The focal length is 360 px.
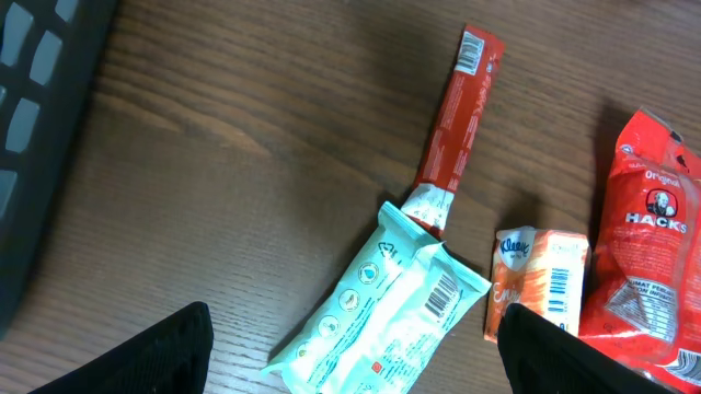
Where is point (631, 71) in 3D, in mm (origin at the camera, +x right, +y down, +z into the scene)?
(209, -94, 264)

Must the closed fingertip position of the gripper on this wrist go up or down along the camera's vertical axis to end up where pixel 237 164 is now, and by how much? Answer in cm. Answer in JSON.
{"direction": "up", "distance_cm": 5.5}

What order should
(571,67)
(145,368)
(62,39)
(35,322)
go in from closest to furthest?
(145,368), (62,39), (35,322), (571,67)

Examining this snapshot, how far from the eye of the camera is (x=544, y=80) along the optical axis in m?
0.258

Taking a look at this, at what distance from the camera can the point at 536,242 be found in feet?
0.655

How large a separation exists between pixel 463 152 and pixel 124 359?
0.214 meters

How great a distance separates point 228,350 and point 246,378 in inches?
0.81

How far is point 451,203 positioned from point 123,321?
22.3 centimetres

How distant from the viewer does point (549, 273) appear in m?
0.192

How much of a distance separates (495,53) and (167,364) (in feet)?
0.873

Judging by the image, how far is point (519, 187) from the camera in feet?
0.814

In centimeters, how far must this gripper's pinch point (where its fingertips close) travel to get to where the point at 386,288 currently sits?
11.8

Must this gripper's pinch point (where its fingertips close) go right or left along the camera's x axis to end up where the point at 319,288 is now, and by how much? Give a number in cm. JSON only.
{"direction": "left", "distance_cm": 2.1}

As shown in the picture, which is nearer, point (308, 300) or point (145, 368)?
point (145, 368)

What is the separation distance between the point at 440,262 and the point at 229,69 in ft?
0.619

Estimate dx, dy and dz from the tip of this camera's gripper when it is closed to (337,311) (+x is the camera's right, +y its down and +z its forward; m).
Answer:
(-0.008, 0.032, 0.109)

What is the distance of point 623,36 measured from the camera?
0.267 meters

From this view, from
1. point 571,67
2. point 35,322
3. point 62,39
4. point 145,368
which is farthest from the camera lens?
point 571,67

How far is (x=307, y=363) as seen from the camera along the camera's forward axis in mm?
200

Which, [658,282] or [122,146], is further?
[122,146]

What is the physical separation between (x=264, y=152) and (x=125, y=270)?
114 mm

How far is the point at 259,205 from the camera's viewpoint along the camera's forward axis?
0.232m

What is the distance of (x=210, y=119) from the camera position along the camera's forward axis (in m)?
0.234

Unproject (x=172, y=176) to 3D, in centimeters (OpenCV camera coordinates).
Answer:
(-11.7, -1.3, 22.9)

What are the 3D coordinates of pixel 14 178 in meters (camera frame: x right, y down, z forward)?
(-0.176, -0.010, 0.183)

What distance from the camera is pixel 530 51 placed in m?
0.259

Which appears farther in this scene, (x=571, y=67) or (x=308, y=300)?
(x=571, y=67)
